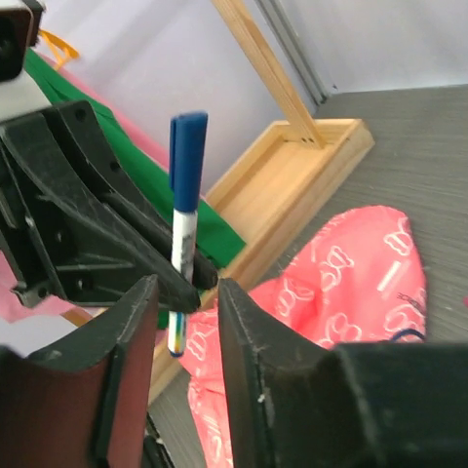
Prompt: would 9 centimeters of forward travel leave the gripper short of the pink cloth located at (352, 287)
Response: Yes.

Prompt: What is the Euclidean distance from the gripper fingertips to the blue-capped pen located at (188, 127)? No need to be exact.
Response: 2 inches.

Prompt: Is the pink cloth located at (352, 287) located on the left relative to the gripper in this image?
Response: No.

